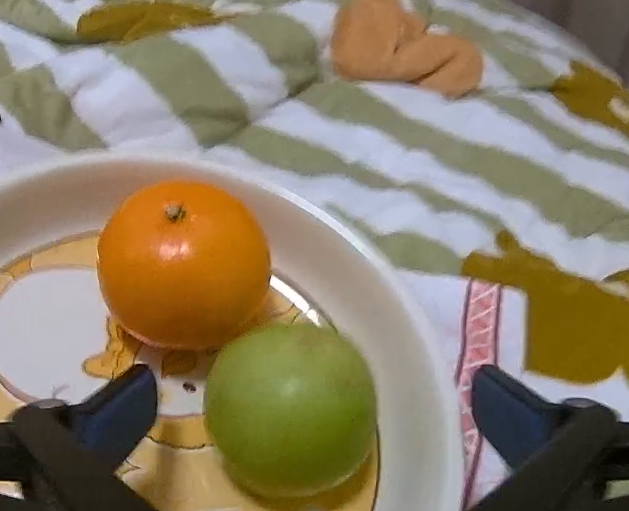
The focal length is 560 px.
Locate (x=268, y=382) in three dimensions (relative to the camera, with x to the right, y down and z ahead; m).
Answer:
(-0.012, 0.035, 0.149)

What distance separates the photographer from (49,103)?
475 millimetres

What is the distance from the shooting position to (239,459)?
0.151 meters

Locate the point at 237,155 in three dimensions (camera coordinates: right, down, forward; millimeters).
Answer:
(-75, -98, 538)

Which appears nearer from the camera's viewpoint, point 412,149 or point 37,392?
point 37,392

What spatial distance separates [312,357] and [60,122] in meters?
0.434

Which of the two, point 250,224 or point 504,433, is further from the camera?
point 250,224

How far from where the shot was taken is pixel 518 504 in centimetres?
6.4

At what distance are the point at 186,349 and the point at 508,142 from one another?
1.878ft

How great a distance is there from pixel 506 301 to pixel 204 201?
0.159 m

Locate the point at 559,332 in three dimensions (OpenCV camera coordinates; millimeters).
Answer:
(173, 55, 367)

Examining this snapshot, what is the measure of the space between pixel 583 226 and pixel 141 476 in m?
0.559

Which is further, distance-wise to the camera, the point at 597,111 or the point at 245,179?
the point at 597,111

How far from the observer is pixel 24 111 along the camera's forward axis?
462mm

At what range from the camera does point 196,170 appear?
21.1 cm

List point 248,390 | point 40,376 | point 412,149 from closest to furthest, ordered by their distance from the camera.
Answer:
point 248,390 < point 40,376 < point 412,149

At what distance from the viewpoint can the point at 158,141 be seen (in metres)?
0.518

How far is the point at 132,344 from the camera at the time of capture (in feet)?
0.622

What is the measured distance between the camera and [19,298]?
187 mm

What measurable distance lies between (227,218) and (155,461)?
0.082 metres

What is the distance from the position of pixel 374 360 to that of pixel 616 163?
624 mm

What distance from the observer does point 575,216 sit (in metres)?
0.585

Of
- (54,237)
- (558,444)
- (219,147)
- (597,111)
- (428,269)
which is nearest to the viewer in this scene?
(558,444)
